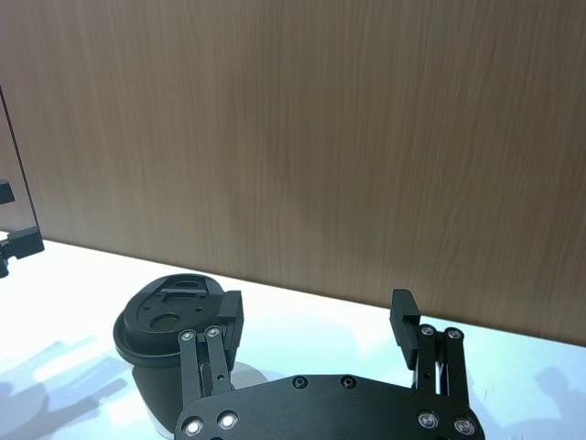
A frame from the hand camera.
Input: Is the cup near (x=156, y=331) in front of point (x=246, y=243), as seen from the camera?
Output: yes
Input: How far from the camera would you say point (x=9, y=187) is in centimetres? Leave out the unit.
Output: 30.2
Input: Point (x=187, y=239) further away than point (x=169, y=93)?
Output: yes
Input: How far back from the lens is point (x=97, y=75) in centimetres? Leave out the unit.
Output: 46.0
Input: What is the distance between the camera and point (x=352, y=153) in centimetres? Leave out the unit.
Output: 39.0
